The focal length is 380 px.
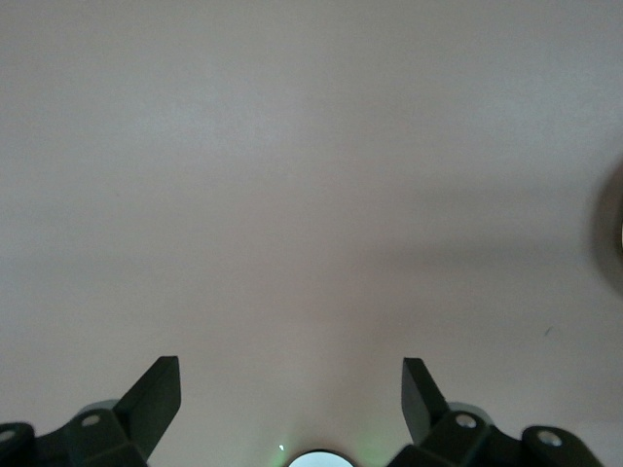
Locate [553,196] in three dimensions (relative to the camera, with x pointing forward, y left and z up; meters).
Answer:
(0.577, -0.368, 0.064)

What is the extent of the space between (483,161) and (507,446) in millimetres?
541

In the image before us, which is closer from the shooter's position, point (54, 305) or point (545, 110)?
point (545, 110)

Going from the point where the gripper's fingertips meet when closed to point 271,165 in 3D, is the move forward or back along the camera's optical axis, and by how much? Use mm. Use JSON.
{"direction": "forward", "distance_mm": 428}

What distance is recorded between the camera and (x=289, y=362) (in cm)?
67.0

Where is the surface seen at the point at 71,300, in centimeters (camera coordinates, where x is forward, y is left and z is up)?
(67.1, 43.6, -11.2)

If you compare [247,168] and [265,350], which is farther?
[265,350]

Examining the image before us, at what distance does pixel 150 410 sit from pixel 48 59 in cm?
66.8

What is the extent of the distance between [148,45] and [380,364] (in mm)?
637

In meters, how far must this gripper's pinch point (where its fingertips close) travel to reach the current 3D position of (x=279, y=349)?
0.522

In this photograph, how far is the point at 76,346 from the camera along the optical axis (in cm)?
69.2

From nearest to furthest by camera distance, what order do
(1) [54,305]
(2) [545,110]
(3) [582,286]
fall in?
(2) [545,110], (3) [582,286], (1) [54,305]

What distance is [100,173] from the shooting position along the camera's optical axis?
615mm

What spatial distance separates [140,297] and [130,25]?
0.435 m

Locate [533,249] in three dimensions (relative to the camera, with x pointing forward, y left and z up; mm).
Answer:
(597, -349, -19)

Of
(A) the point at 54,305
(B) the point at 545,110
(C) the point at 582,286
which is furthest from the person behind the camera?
(A) the point at 54,305

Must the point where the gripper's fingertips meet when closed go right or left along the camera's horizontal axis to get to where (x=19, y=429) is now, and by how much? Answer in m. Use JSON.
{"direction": "left", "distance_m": 0.083}

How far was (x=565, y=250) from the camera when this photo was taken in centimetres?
59.5

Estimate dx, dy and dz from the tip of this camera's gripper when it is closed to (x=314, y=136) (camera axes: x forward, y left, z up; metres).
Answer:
(0.413, -0.011, 0.217)

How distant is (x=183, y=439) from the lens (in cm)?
72.2

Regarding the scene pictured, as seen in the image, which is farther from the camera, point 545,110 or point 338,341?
point 338,341

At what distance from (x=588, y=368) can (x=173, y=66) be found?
2.746 ft

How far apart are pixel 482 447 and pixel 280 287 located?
1.812ft

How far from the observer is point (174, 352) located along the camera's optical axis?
68.1 cm

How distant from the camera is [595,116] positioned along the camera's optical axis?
0.547m

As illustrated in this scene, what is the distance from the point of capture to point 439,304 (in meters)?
0.627

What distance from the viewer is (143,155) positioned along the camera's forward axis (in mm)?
603
